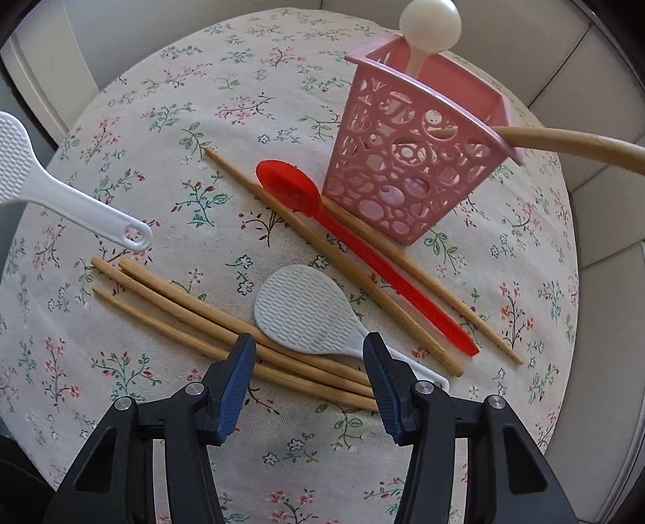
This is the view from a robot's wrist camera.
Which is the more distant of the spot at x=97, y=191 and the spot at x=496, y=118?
The spot at x=97, y=191.
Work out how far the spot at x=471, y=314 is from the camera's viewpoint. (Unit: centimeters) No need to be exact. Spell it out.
Fifteen centimetres.
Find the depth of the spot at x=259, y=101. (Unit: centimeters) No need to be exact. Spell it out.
Twenty centimetres.
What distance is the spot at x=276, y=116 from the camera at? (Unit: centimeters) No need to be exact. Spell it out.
Nineteen centimetres.
